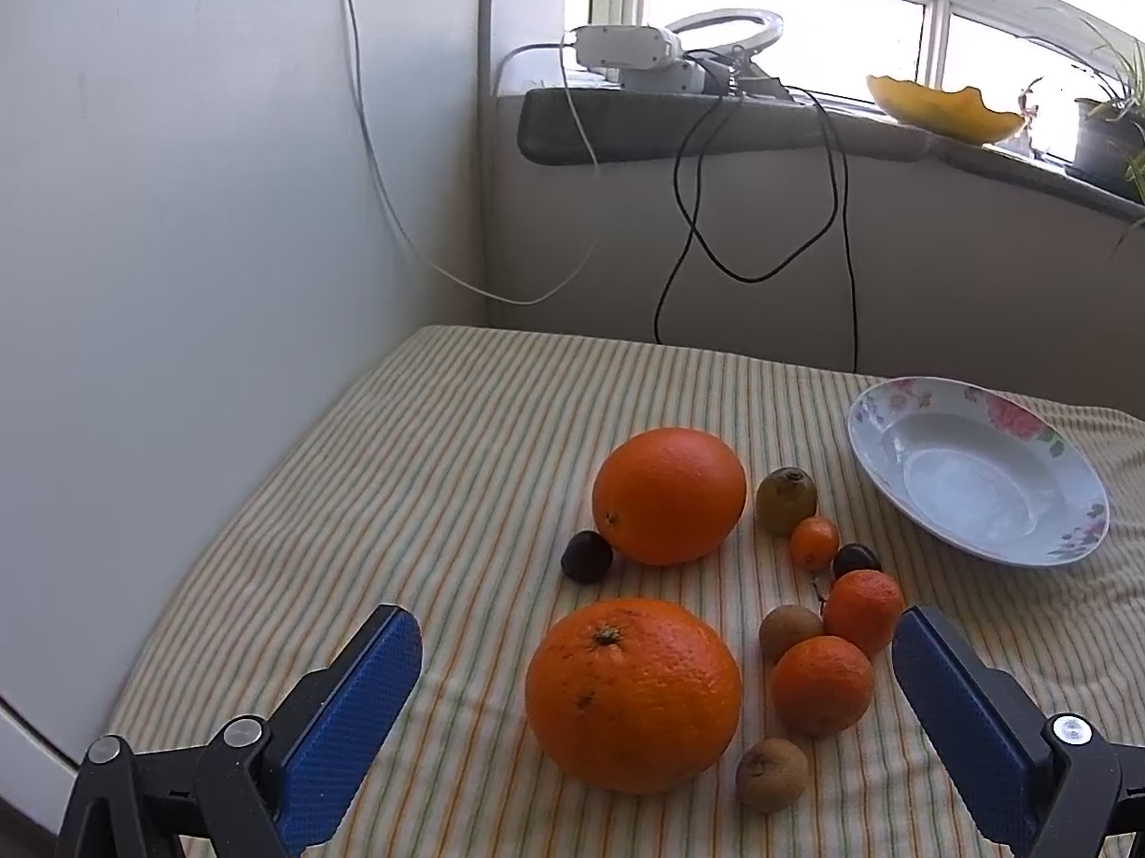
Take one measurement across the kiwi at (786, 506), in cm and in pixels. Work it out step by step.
Real span ≈ 3.6 cm
Edges: (786, 467), (786, 536)
Apparent span = 536 - 467 = 69 px
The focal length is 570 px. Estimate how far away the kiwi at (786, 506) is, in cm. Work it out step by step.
Depth = focal length × real span / apparent span = 570 × 3.6 / 69 = 29.7 cm
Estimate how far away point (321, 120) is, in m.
0.29
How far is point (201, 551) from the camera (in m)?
0.25
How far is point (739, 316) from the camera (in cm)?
62.0
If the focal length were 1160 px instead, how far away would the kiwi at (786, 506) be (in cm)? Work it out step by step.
Depth = focal length × real span / apparent span = 1160 × 3.6 / 69 = 60.5 cm
